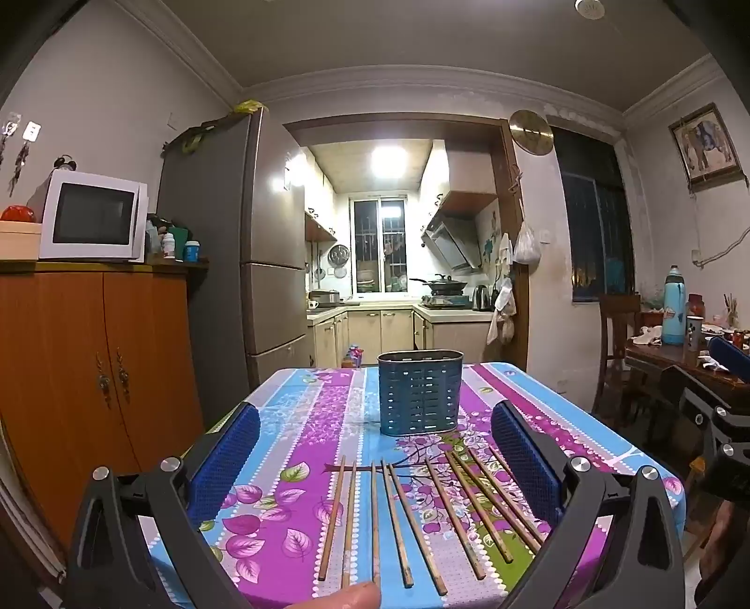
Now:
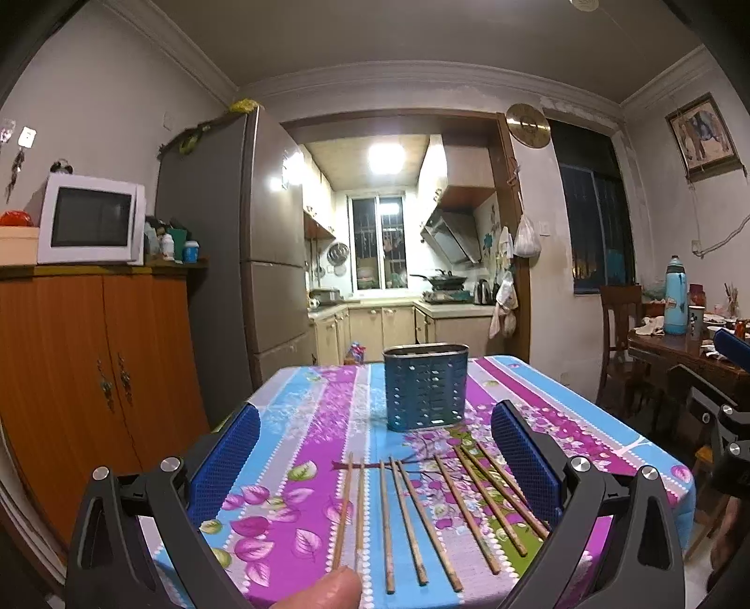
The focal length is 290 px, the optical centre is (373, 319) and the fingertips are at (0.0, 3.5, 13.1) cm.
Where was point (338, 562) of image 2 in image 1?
[327, 562]
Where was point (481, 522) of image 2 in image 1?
[469, 528]
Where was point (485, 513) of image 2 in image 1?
[473, 518]
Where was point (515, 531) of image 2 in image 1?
[502, 538]
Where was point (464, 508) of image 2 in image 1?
[452, 513]
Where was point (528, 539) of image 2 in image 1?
[515, 546]
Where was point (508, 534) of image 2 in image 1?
[495, 541]
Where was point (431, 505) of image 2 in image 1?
[420, 510]
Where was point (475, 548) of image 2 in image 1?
[461, 553]
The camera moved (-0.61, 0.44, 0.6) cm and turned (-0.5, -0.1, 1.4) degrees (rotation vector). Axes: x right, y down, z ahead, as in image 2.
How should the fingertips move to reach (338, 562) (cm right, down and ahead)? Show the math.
Same point in image 1: (327, 562)
Lens distortion: too large to triangulate
Depth ≈ 20.8 cm
Right of the camera ≈ -3.5 cm
Down from the camera ≈ 24.0 cm
From the fingertips = (right, down, depth) − fingertips = (-3.5, 24.0, 20.8) − (0.0, 3.5, 13.1) = (-3.5, 20.5, 7.7) cm
Between the fingers? no
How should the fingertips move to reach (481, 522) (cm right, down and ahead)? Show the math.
Same point in image 1: (469, 528)
Lens distortion: too large to triangulate
Depth ≈ 24.7 cm
Right of the camera ≈ 12.0 cm
Down from the camera ≈ 22.7 cm
From the fingertips = (right, down, depth) − fingertips = (12.0, 22.7, 24.7) − (0.0, 3.5, 13.1) = (12.0, 19.2, 11.6) cm
Between the fingers? no
